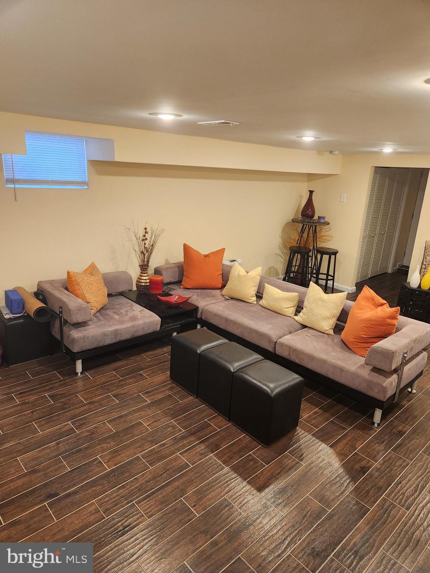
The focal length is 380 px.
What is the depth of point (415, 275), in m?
5.216
